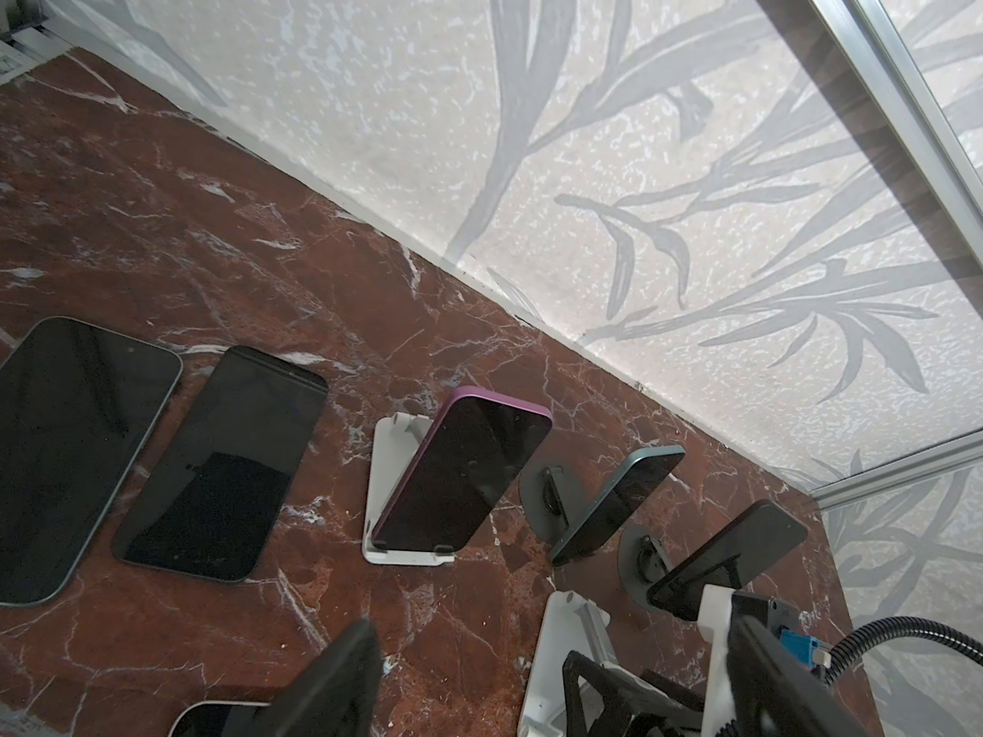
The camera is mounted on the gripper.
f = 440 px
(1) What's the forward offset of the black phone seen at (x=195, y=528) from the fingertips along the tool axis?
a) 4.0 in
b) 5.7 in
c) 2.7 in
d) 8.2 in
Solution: b
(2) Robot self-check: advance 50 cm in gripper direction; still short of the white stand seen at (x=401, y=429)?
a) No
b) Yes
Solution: a
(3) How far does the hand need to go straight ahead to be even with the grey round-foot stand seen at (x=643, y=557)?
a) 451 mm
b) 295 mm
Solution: b
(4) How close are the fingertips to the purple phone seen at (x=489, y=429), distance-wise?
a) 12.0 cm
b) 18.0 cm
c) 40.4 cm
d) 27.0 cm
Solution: b
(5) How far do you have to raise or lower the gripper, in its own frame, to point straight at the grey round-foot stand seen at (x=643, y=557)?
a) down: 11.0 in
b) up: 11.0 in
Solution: a
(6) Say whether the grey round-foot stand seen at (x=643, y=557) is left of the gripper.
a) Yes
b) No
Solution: b
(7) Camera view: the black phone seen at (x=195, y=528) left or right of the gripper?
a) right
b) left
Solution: b
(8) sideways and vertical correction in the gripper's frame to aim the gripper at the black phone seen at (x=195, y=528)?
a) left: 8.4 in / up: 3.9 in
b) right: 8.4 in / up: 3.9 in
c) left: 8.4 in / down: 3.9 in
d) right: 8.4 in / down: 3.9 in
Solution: c
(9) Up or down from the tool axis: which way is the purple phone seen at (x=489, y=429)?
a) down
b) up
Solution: a
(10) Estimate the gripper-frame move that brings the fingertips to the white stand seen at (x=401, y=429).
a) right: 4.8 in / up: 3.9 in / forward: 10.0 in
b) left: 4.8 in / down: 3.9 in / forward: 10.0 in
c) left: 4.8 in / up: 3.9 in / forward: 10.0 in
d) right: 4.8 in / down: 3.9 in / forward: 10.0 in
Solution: b
